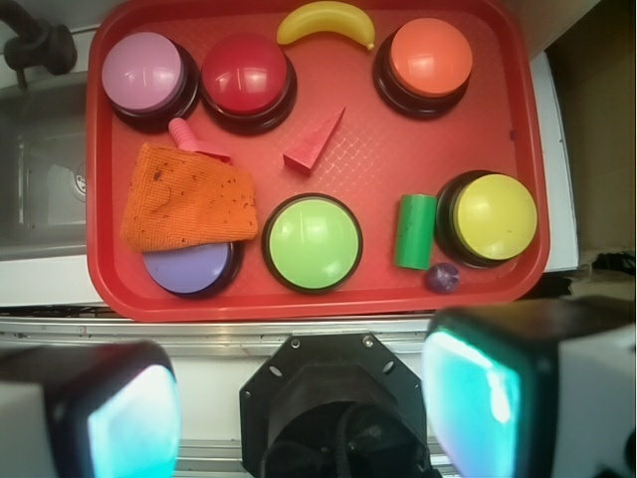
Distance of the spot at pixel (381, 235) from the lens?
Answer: 30.9 centimetres
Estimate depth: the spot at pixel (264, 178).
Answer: 31.0 centimetres
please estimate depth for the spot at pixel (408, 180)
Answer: 31.2 centimetres
